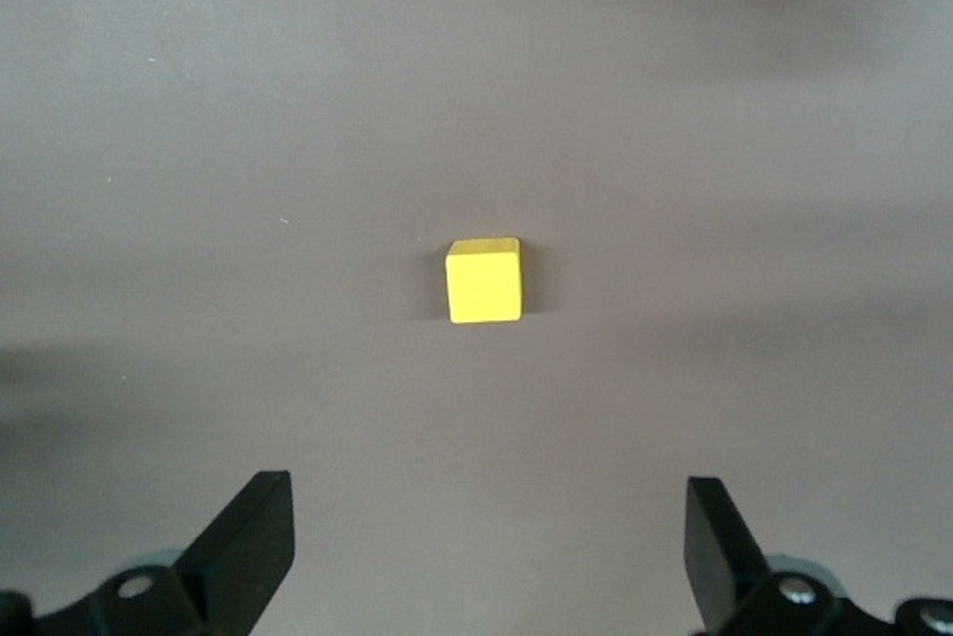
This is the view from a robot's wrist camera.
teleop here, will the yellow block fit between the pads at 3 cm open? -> no
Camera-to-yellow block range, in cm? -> 46.3
